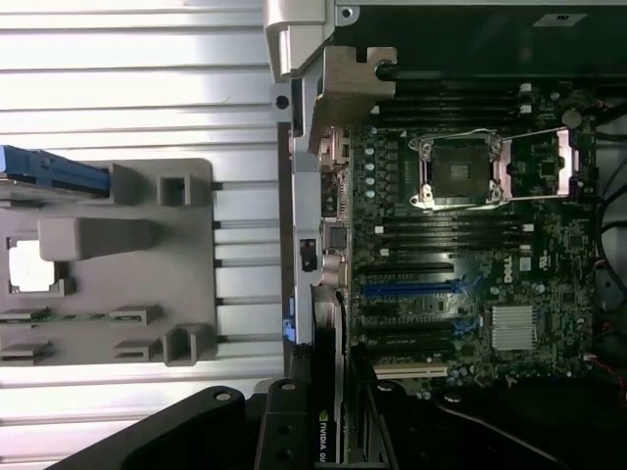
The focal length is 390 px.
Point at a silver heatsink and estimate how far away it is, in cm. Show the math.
Position in the image: (512, 322)
Edges: (514, 306), (514, 350)
Size in the image = 350 - 306 = 44 px
Real size ≈ 4.4 cm
Distance = focal length × real size / size in the image = 390 × 4.4 / 44 = 39.0 cm
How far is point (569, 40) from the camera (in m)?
0.30
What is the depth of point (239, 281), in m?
0.40
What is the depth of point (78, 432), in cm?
40.3
